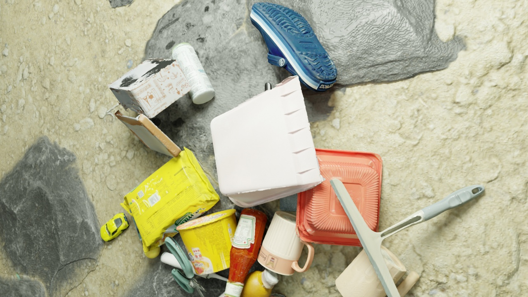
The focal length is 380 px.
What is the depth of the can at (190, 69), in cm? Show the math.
Edge pixels: (179, 43), (207, 102)
True span across the line of sight ~ 15.7 cm
Apparent span = sqrt((207 - 179)**2 + (102 - 43)**2) = 65 px
Depth = focal length * true span / apparent span = 380 * 15.7 / 65 = 91.8 cm
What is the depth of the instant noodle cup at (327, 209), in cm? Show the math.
Edge pixels: (339, 150), (339, 245)
True span across the line of sight ~ 17.9 cm
Apparent span = 245 - 150 = 95 px
Depth = focal length * true span / apparent span = 380 * 17.9 / 95 = 71.6 cm
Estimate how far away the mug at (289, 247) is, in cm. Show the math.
Edge pixels: (295, 215), (271, 271)
True span across the line of sight ~ 12.4 cm
Apparent span = sqrt((295 - 271)**2 + (271 - 215)**2) = 61 px
Depth = focal length * true span / apparent span = 380 * 12.4 / 61 = 77.2 cm
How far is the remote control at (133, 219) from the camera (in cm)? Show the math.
Edge pixels: (132, 189), (139, 240)
True span across the line of sight ~ 13.6 cm
Apparent span = sqrt((139 - 132)**2 + (240 - 189)**2) = 51 px
Depth = focal length * true span / apparent span = 380 * 13.6 / 51 = 101.3 cm
